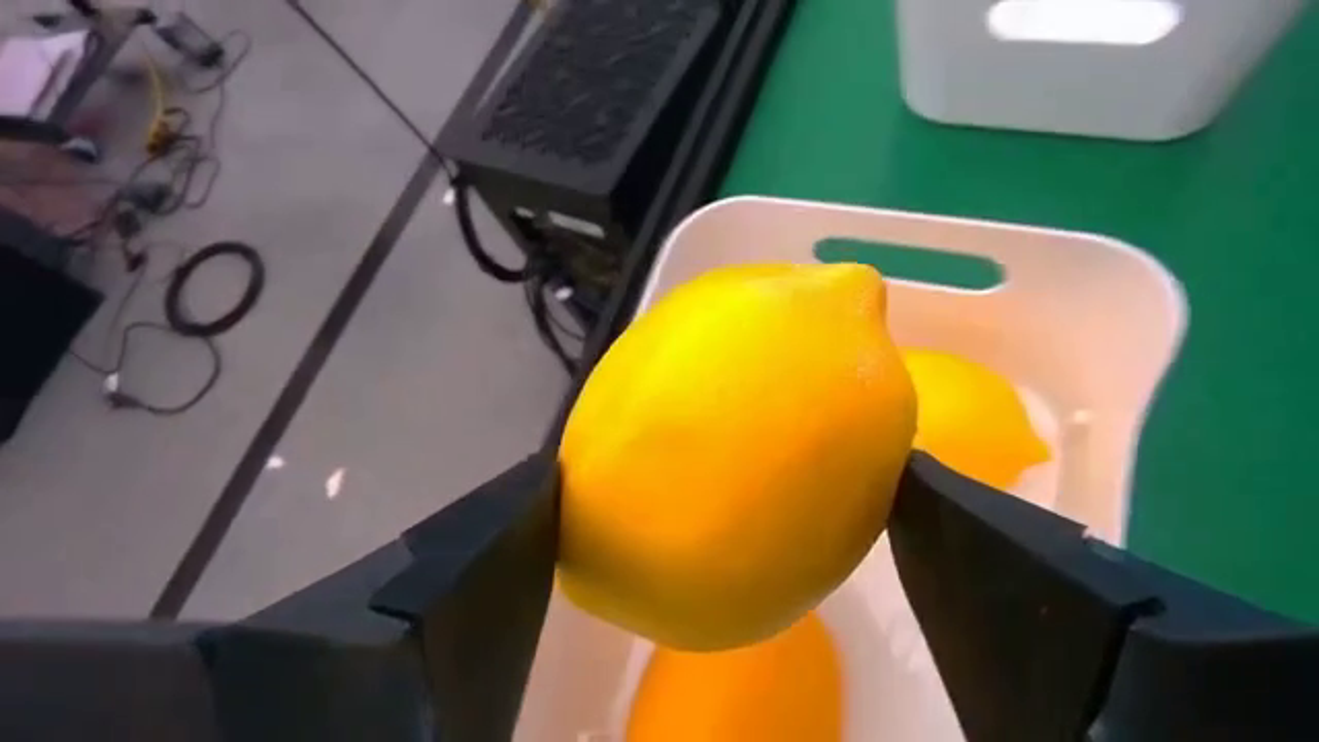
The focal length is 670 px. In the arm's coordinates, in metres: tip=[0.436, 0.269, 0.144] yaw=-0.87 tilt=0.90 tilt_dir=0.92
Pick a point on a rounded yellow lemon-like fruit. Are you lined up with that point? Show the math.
Rounded yellow lemon-like fruit: pixel (736, 448)
Spot straight below the gripper: (726, 494)
Offset right in the picture ≈ 0.006 m
Offset up in the picture ≈ -0.002 m
Picture right, in the arm's axes = (cos(yaw), sin(yaw)) = (cos(-0.87), sin(-0.87)) = (0.645, -0.764)
Picture up, in the arm's axes = (-sin(yaw), cos(yaw)) = (0.764, 0.645)
Move = offset right × picture right + offset up × picture up = 0.006 × (0.645, -0.764) + (-0.002) × (0.764, 0.645) = (0.002, -0.006) m
New position = tip + move = (0.436, 0.269) + (0.002, -0.006) = (0.438, 0.263) m
Length of the move = √(0.002² + (-0.006)²) = 0.006 m
Lined up (within 0.02 m)? 0.006 < 0.02, so yes
